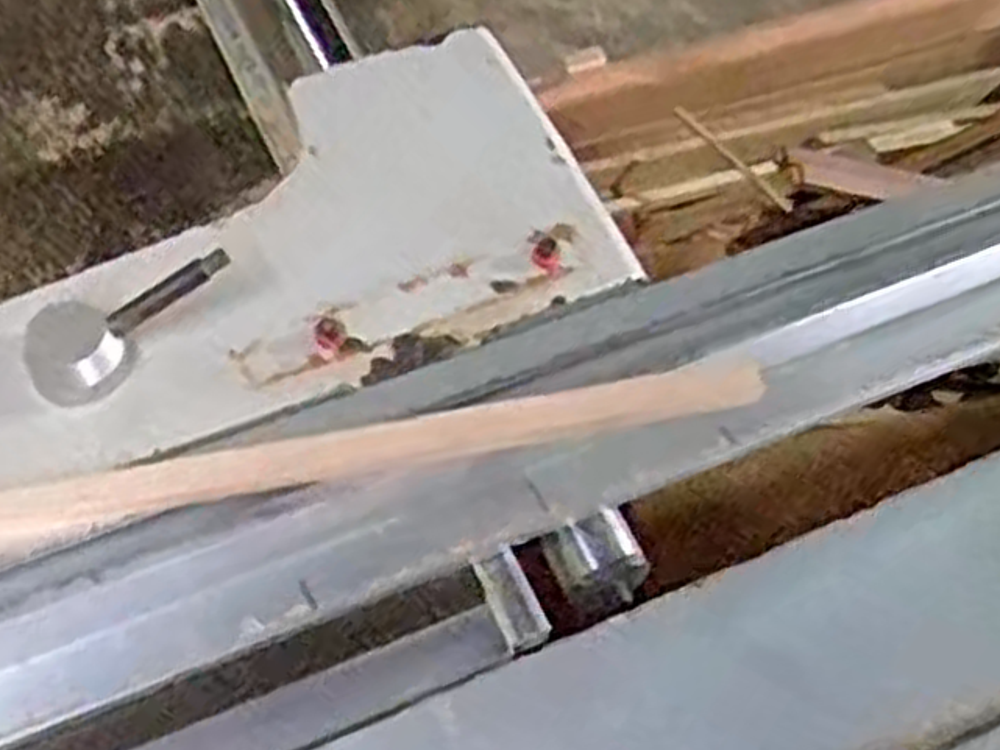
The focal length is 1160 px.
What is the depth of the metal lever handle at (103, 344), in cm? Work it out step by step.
Edges: (24, 333), (228, 264)
True size: about 10.5 cm
Size in the image = sqrt((228 - 24)^2 + (333 - 264)^2) = 215 px
Distance from the camera = focal length * true size / size in the image = 1160 * 10.5 / 215 = 56.7 cm
